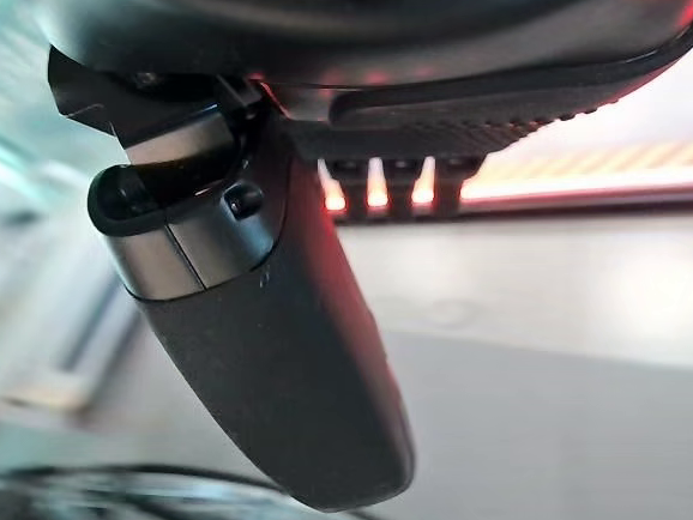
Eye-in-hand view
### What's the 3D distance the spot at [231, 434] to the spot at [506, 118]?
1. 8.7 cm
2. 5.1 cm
1. 8.7 cm

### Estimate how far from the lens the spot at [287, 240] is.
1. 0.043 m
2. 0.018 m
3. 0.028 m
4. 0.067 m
4. 0.067 m

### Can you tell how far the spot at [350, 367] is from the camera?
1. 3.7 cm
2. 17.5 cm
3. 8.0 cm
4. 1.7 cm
3. 8.0 cm

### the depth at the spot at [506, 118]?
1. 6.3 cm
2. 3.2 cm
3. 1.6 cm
1. 6.3 cm

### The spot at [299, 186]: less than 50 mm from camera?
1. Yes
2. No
2. No

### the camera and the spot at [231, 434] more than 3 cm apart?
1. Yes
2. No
1. Yes

